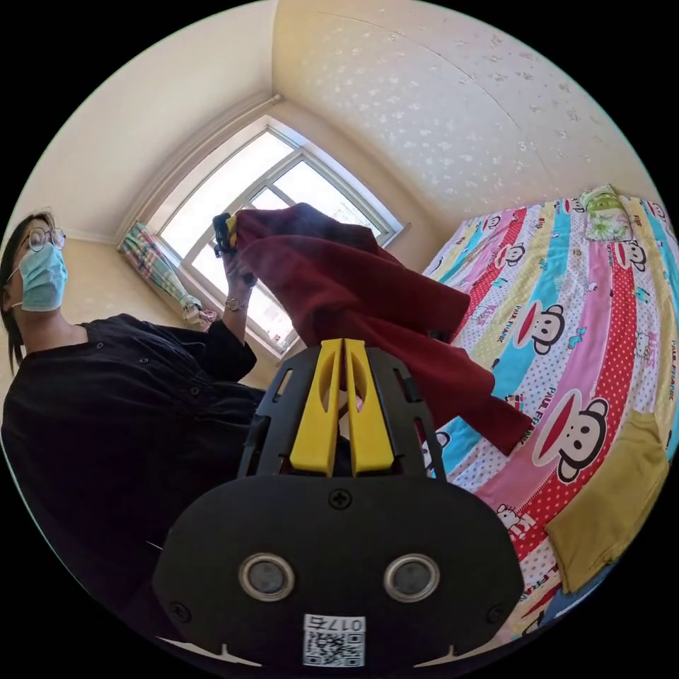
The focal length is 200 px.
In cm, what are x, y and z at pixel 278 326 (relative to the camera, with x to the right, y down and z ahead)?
(-56.9, -19.9, 179.5)

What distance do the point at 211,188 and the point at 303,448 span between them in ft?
7.92

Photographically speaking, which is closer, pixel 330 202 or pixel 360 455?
pixel 360 455

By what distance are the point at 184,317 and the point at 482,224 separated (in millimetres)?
2370

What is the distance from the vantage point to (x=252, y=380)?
1.62 metres

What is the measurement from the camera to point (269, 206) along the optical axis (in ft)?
4.93

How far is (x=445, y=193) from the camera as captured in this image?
3.743 ft

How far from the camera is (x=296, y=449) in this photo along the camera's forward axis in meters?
0.06

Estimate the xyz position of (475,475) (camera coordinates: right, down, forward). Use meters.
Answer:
(0.317, 0.296, 0.334)

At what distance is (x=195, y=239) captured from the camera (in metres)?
1.46

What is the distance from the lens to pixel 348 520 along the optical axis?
0.128 feet

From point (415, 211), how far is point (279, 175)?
135.4 centimetres

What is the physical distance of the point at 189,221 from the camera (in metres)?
1.39

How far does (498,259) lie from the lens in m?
0.71

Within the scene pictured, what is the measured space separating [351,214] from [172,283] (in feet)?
5.72

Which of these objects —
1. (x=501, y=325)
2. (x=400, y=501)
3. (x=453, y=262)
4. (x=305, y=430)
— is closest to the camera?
(x=400, y=501)

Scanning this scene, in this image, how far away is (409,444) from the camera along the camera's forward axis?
0.06 meters

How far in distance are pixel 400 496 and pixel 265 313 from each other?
6.170ft

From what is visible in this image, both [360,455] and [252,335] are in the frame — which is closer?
[360,455]

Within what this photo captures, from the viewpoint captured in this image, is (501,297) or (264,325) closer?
(501,297)

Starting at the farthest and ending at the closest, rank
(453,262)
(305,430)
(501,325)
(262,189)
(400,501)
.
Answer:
1. (262,189)
2. (453,262)
3. (501,325)
4. (305,430)
5. (400,501)

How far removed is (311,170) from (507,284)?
1.97 meters

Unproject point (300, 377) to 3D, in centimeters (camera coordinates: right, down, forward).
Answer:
(-1.8, 1.4, 9.2)
